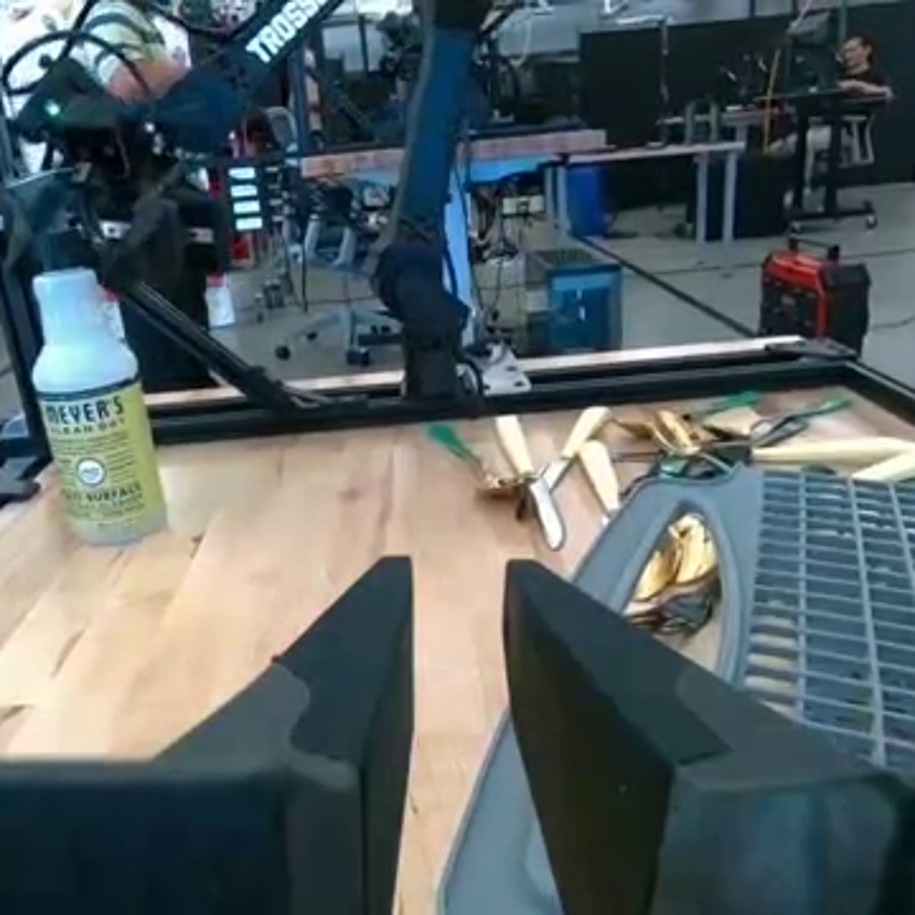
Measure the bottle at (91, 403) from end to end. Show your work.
Real size ≈ 18.5 cm
Opposite edges: (60, 271), (125, 543)
Size in the image = sqrt((125 - 60)^2 + (543 - 271)^2) = 280 px
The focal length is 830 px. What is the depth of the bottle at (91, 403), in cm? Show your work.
Depth = focal length * real size / size in the image = 830 * 18.5 / 280 = 54.8 cm
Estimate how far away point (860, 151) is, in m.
4.91
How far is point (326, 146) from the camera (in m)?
2.38
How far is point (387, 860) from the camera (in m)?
0.07
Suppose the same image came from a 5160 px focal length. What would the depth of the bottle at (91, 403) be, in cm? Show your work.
Depth = focal length * real size / size in the image = 5160 * 18.5 / 280 = 340.9 cm
